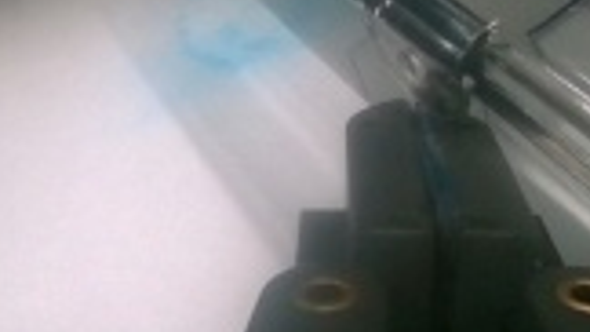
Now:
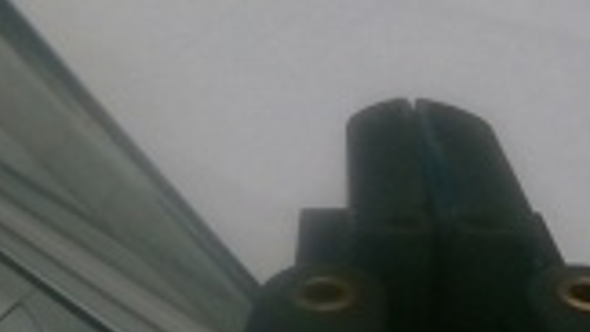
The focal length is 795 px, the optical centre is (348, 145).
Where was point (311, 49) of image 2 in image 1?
out of view
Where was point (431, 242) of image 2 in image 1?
on the gripper
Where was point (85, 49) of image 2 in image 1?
out of view
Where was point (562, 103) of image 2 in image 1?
out of view
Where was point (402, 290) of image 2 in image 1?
on the gripper
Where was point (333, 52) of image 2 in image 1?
out of view
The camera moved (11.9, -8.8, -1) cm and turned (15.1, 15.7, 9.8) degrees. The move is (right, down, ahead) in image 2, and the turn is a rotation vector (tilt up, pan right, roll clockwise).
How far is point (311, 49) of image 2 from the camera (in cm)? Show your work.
In image 1: out of view, so can't triangulate
Depth ≈ 30.9 cm
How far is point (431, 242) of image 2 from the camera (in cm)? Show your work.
In image 1: it moves with the camera, so can't triangulate
Depth ≈ 8.1 cm
